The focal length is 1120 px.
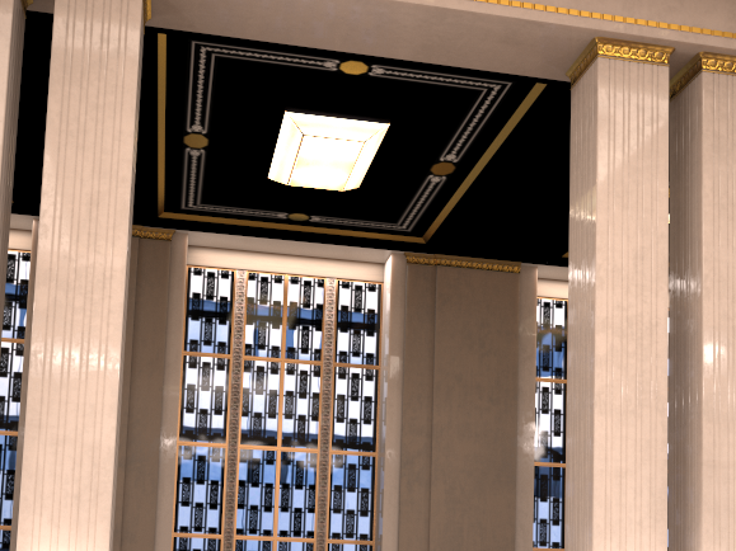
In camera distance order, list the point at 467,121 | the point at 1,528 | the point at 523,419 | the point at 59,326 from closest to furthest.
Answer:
the point at 59,326 < the point at 467,121 < the point at 1,528 < the point at 523,419

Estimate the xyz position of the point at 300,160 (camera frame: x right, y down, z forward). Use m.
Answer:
(-0.79, -1.32, 13.66)

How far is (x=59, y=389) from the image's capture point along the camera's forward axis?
8.97 metres

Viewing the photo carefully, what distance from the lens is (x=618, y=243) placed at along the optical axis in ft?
33.5

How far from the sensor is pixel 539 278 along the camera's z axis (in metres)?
18.0

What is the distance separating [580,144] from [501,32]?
4.12 feet

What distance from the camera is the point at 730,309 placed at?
1025cm

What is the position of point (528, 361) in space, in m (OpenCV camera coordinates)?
(2.43, 1.29, 16.97)

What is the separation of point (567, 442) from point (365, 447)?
678 cm

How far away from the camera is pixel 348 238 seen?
16.7 m

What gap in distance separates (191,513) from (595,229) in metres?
8.32

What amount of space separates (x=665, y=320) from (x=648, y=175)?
1.35m

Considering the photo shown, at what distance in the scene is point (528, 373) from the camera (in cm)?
1692

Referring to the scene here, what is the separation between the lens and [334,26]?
35.1 feet

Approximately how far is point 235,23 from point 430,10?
1.78m

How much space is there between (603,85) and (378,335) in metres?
7.42

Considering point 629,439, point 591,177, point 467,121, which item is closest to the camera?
point 629,439

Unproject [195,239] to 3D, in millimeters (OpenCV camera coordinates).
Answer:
(-2521, -501, 16788)

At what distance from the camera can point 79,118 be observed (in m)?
9.62

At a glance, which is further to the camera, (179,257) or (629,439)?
(179,257)

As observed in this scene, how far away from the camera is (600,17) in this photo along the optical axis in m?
10.6

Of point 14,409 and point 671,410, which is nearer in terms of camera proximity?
point 671,410

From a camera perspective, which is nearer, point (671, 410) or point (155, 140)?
point (671, 410)
